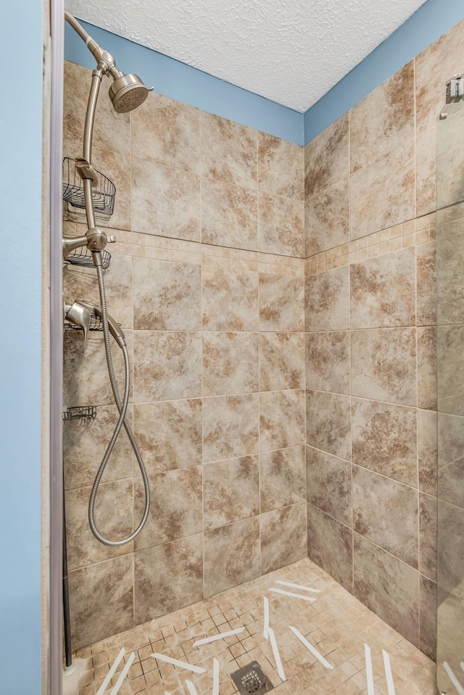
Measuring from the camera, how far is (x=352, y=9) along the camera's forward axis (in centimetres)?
118

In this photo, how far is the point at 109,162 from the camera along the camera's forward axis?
1271mm

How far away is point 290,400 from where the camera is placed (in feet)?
5.55

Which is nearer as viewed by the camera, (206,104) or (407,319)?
(407,319)

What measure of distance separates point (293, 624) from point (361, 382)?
100 cm

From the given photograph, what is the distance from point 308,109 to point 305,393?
148cm

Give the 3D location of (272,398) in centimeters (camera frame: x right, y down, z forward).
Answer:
(20, 26, 164)

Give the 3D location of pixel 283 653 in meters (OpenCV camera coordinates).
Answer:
(0.18, 1.09, 1.16)

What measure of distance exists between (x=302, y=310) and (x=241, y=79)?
1.11 meters

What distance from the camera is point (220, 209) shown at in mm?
1496

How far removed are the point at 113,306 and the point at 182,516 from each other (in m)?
0.92

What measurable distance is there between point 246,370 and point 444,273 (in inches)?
34.2

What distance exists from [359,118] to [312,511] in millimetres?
1853

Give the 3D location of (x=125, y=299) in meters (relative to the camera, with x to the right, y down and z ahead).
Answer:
(-0.42, -0.19, 1.30)

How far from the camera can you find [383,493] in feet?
4.30

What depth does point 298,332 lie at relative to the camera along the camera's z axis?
1.73 metres

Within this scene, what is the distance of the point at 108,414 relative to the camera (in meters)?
1.26

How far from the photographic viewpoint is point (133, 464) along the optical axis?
1.30 metres

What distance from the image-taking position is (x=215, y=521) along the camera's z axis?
146cm

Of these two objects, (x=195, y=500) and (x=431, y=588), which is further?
(x=195, y=500)
